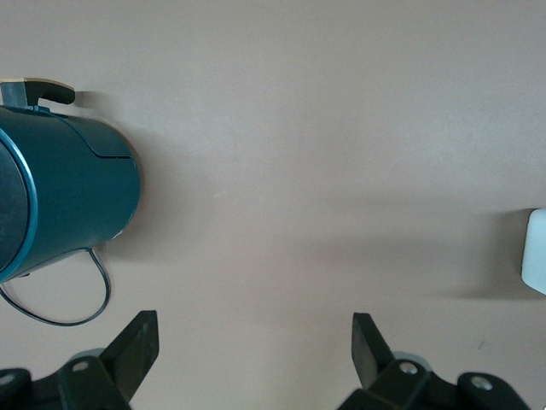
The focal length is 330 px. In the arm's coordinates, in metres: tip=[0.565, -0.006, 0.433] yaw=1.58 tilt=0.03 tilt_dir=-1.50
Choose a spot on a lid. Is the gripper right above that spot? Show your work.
Lid: pixel (14, 204)
Where the gripper would land: (278, 221)
Error right in the picture ≈ -0.274 m
Error up in the picture ≈ 0.054 m
Picture right, in the arm's axes = (cos(yaw), sin(yaw)) = (cos(1.58), sin(1.58)) = (-0.009, 1.000)
Picture up, in the arm's axes = (-sin(yaw), cos(yaw)) = (-1.000, -0.009)
Move = error right · picture right + error up · picture up = -0.274 · (-0.009, 1.000) + 0.054 · (-1.000, -0.009) = (-0.052, -0.274) m
Goal = tip + move = (0.565, -0.006) + (-0.052, -0.274) = (0.513, -0.280) m
Distance to move = √((-0.052)² + (-0.274)²) = 0.279 m
Lined up (within 0.02 m)? 0.279 ≥ 0.02, so no
